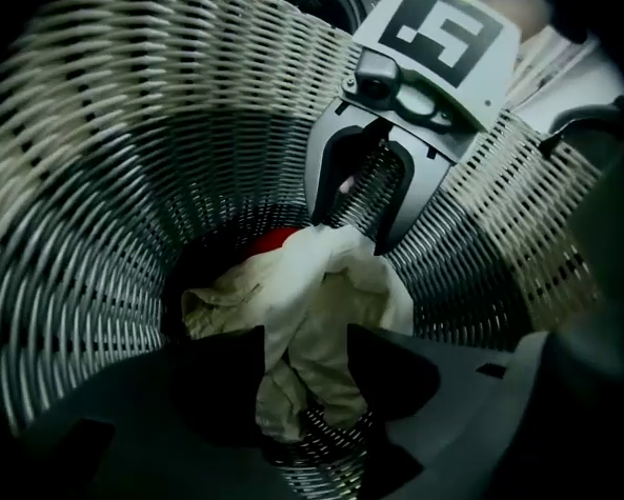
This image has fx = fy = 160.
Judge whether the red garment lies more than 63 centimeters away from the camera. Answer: no
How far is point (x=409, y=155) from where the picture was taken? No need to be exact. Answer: The range from the camera to point (x=409, y=155) is 9 centimeters.
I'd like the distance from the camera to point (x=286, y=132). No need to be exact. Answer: From where the picture was taken, point (x=286, y=132) is about 18 centimeters away.
